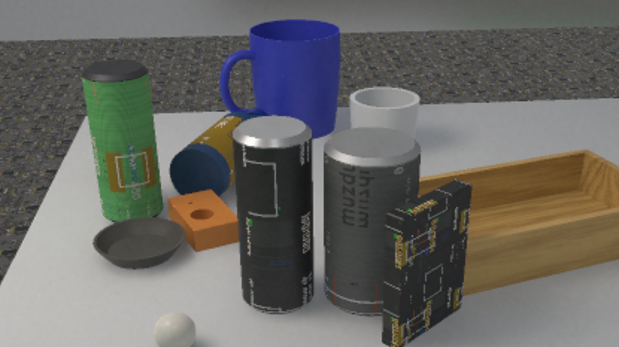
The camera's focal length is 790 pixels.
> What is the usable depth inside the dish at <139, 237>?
11 millimeters
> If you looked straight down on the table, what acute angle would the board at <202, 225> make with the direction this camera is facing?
26 deg
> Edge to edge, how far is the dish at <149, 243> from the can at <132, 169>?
13 millimeters
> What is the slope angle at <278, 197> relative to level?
90 deg
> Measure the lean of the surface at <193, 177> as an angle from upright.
0 deg
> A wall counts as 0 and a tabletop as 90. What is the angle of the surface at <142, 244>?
90 deg
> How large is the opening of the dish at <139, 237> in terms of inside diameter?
68 millimeters
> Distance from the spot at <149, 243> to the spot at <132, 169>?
66 millimeters
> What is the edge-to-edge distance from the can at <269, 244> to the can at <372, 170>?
7 millimeters
